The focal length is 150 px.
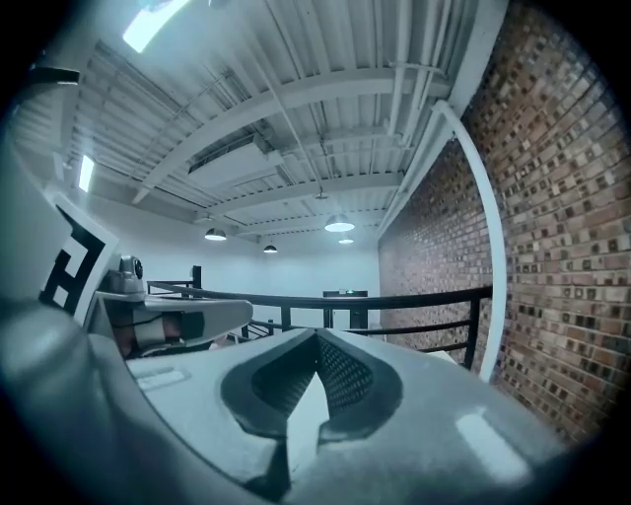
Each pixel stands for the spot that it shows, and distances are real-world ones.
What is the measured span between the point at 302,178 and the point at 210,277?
4256mm

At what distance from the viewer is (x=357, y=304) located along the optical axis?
926 millimetres

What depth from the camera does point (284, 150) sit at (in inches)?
69.79

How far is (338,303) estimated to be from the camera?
954 millimetres

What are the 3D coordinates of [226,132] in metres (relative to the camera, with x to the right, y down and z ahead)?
(-1.019, -1.364, 1.245)

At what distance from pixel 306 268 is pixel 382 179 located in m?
4.15

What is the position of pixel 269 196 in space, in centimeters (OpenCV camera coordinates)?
(-106.1, -128.3, 312.7)

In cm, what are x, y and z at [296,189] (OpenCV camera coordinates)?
(-44.3, -136.3, 299.7)

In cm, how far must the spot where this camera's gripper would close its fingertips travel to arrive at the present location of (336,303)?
90.2

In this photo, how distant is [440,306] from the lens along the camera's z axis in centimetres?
149.4

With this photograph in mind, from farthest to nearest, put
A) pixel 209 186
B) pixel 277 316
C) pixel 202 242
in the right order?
pixel 277 316 → pixel 202 242 → pixel 209 186

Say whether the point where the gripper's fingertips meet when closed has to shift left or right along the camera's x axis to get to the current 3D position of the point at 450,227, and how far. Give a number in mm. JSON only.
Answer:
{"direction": "right", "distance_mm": 1455}

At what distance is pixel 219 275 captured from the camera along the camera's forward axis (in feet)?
15.12

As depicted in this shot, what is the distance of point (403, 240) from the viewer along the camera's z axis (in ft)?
9.59

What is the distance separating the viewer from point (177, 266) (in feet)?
11.04

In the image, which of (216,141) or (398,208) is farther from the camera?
(398,208)

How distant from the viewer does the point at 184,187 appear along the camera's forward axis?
256.8 cm

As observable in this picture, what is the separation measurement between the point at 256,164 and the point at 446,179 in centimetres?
237.7

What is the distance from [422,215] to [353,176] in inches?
60.20

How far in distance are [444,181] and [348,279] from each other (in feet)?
15.36

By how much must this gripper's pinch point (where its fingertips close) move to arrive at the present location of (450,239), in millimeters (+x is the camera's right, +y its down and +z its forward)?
(1465, -220, 1214)

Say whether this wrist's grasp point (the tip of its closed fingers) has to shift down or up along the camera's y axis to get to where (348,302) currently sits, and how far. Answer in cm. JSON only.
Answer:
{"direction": "down", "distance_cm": 26.1}

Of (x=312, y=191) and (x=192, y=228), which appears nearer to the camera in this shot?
(x=312, y=191)

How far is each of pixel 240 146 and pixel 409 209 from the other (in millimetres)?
2912

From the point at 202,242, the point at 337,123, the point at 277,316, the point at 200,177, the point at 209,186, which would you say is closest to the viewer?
the point at 337,123

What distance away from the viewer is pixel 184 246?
3592 mm

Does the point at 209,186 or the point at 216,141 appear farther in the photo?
the point at 209,186
